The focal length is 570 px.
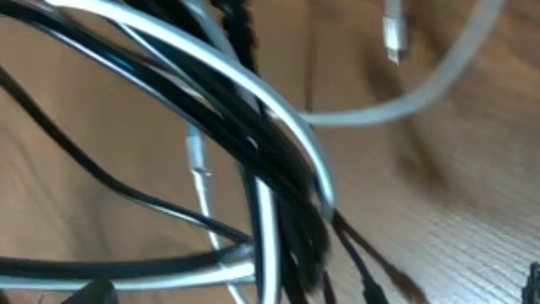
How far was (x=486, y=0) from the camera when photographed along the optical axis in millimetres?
277

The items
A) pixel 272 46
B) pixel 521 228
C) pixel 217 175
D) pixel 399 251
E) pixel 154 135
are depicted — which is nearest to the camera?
pixel 521 228

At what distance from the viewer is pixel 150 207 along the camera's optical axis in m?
0.46

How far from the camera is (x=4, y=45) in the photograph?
67.0 centimetres

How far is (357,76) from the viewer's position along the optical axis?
12.95 inches

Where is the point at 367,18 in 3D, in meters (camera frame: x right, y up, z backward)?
(0.057, 0.077, -0.326)

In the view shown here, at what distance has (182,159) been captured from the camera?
1.426 feet

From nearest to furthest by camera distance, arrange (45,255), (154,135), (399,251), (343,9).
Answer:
(399,251) → (343,9) → (154,135) → (45,255)

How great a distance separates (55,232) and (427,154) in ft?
1.30

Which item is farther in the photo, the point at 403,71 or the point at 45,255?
the point at 45,255

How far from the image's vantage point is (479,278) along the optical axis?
0.896 feet

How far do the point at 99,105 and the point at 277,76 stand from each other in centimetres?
21.6

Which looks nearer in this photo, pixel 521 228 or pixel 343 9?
pixel 521 228

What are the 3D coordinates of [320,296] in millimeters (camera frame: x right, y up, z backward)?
(30, -84, -338)

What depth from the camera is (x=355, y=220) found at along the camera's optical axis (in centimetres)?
32.4

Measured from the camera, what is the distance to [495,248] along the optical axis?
26.9cm

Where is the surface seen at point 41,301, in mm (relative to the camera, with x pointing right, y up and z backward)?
(-214, -140, -560)

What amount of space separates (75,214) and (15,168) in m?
0.14

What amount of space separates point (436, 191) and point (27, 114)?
18.76 inches

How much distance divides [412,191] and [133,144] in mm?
261

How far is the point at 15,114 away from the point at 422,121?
1.619 ft

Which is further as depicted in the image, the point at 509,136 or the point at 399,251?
the point at 399,251

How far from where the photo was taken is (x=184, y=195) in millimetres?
430
